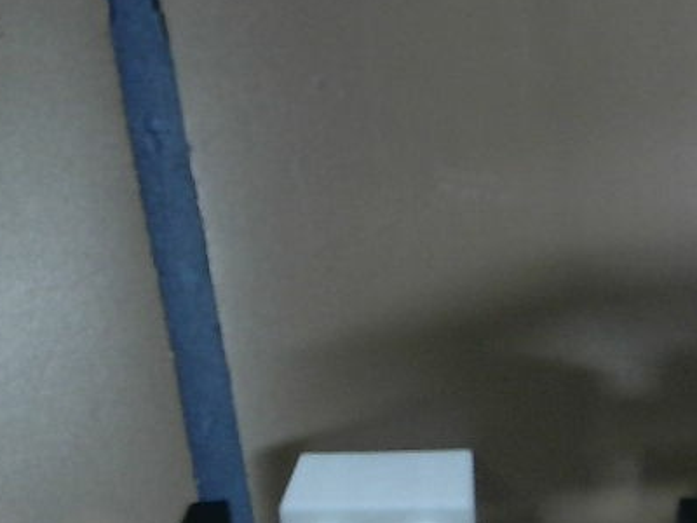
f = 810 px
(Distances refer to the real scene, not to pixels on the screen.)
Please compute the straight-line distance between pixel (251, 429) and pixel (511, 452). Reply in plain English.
Estimated: 5.1cm.
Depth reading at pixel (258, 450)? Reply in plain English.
Roughly 16.4cm.
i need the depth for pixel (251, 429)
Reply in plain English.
16.3cm from the camera.
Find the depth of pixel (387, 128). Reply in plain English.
It's about 14.5cm away.
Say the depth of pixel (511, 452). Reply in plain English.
About 15.6cm from the camera.
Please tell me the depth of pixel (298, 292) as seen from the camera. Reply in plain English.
Somewhere near 15.5cm.
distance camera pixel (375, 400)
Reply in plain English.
Close to 15.8cm.
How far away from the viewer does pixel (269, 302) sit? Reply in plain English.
15.6cm from the camera.
